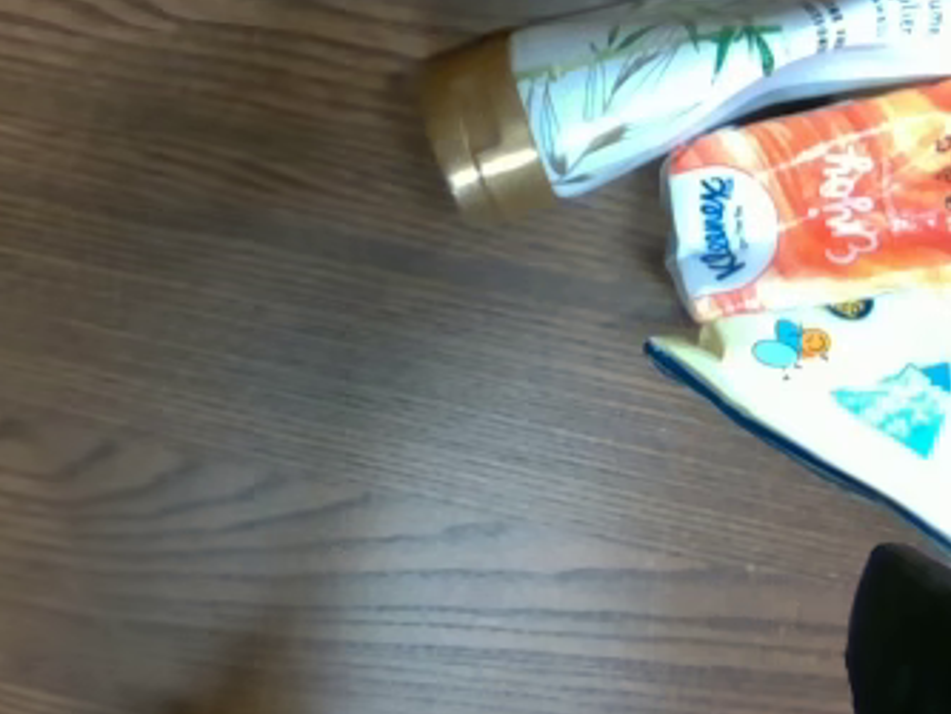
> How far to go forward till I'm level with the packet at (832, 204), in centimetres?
14.7 centimetres
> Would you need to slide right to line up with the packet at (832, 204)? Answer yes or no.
yes
